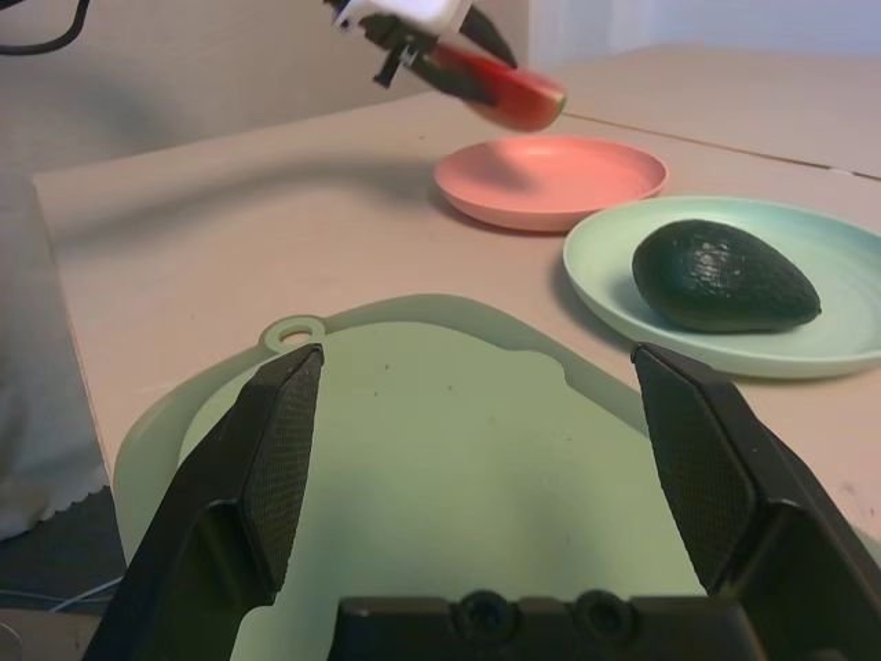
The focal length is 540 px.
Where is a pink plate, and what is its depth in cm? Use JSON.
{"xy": [530, 182], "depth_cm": 48.6}
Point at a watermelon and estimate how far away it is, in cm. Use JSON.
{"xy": [530, 102], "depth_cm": 37.8}
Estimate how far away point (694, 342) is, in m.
0.260
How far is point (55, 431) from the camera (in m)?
1.002
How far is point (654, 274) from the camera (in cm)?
28.9
